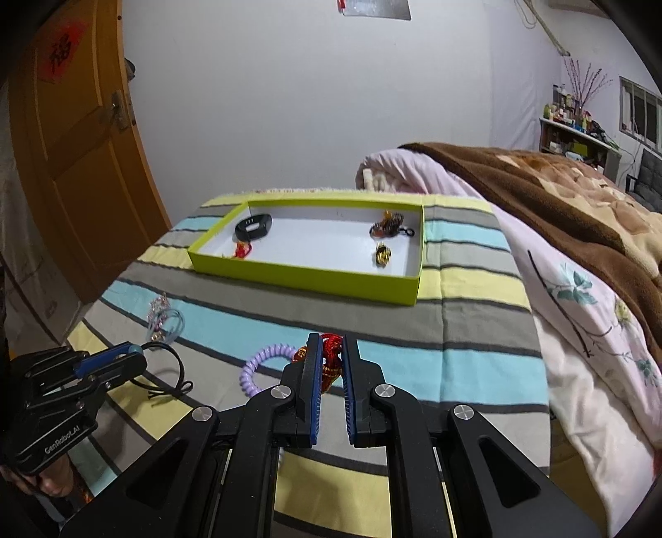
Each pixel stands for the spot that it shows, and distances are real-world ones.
> What is the distance between the spot at pixel [354, 476] and the spot at pixel [161, 386], measured point to point? Round it.
7in
> How far is the spot at pixel [249, 163] from where the picture was taken? Round it.
47in
> Range to the spot at pixel [354, 476]? Round it.
5in
> How far away from the viewer does the spot at pixel [161, 386] sit? Round it.
7in
> What's the distance to the spot at pixel [157, 437] from the camera position? Round it.
6in
